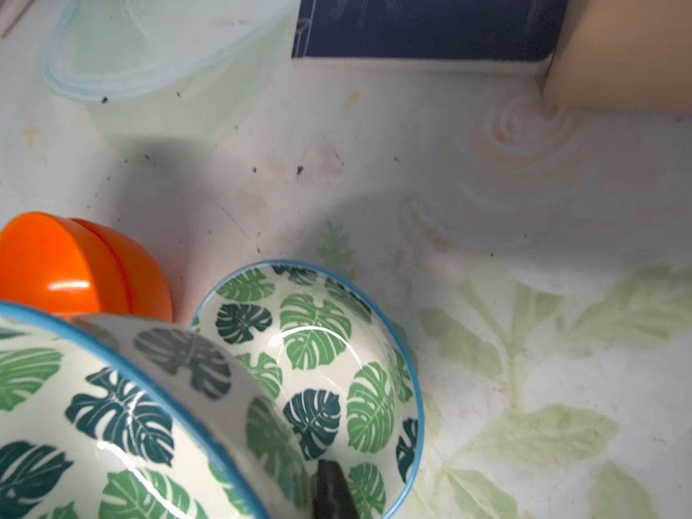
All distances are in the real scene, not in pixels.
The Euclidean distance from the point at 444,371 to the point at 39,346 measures 177 mm.
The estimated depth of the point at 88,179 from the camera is 269 mm.
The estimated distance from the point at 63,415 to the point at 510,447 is 198 mm.
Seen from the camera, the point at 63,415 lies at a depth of 111 mm.
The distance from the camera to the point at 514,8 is 181 mm.
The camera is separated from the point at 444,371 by 196 mm.
